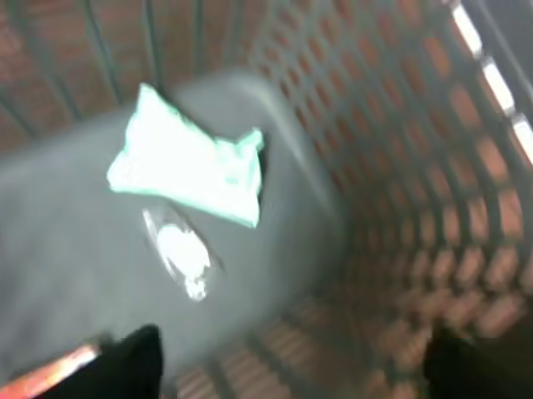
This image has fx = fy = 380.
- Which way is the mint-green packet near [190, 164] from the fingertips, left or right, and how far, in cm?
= left by 9.3
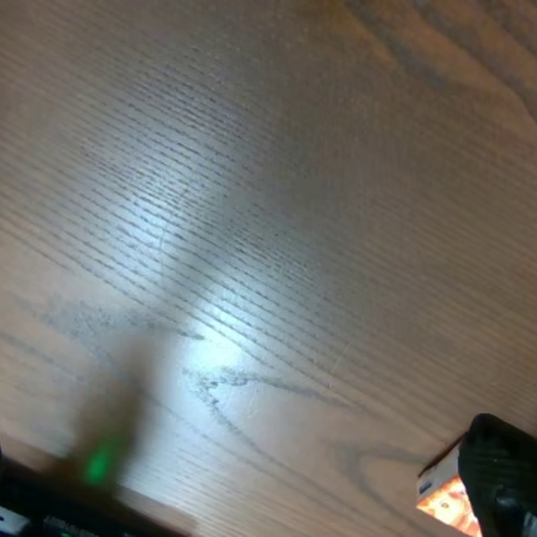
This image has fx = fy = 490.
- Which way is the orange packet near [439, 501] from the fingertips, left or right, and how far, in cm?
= right by 14.2
